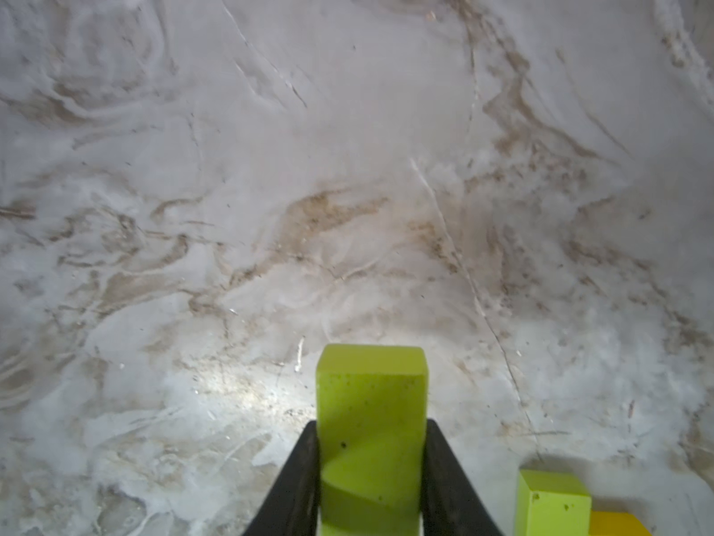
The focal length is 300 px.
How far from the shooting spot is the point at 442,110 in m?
0.153

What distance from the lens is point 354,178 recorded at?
0.530ft

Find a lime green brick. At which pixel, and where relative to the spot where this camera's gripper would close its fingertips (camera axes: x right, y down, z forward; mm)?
(371, 394), offset (-2, -20, -19)

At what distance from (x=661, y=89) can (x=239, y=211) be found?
221mm

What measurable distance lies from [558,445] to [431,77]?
0.194 m

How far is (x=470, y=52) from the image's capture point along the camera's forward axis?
0.489ft

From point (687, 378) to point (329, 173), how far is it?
209 mm

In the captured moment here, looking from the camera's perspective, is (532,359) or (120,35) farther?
(120,35)

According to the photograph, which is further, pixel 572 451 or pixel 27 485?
pixel 27 485

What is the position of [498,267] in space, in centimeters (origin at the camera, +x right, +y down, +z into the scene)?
(7.4, 0.0, 15.4)

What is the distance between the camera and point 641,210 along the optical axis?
142 mm

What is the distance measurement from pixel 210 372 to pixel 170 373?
26 mm

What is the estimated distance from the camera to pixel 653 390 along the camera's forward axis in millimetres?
147

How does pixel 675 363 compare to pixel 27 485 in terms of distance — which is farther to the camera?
pixel 27 485

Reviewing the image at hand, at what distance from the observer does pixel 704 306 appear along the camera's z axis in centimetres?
14.1

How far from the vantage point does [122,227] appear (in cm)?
18.4

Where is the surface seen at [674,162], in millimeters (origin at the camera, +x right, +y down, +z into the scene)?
(155, -48, 138)

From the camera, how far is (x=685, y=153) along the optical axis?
0.137 metres
